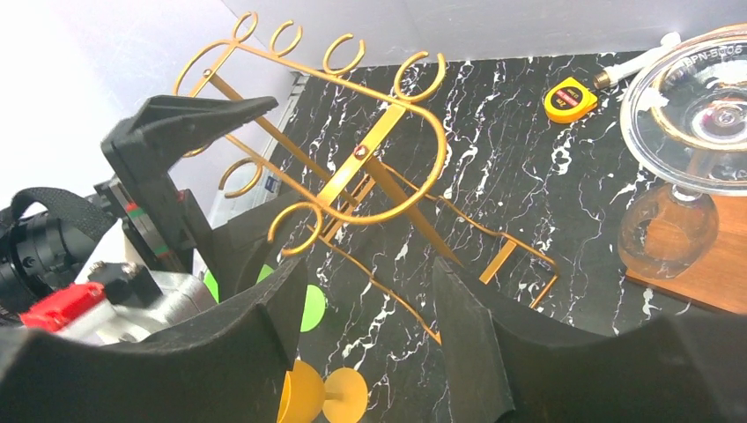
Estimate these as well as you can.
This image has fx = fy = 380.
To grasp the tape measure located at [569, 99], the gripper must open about 0.060 m.
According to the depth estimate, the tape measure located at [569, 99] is 0.518 m from the camera.
